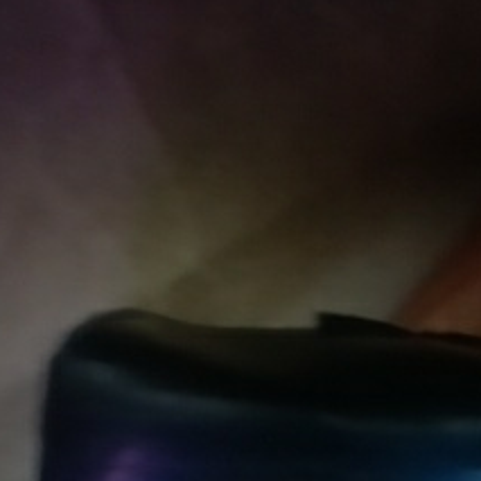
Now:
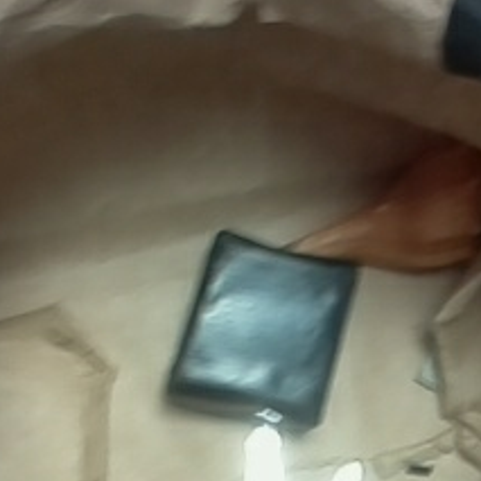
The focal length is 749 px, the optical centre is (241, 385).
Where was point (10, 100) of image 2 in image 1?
out of view
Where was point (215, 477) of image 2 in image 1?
out of view
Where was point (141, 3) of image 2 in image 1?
out of view
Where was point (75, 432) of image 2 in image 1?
out of view
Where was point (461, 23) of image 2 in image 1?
out of view
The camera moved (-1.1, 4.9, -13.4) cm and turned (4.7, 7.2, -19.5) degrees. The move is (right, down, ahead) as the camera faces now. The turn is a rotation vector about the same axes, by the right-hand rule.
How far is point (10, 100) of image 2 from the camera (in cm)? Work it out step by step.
Same point in image 1: out of view, so can't triangulate
Depth ~ 17.0 cm
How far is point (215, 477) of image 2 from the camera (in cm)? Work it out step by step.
Same point in image 1: out of view, so can't triangulate
Depth ~ 21.1 cm
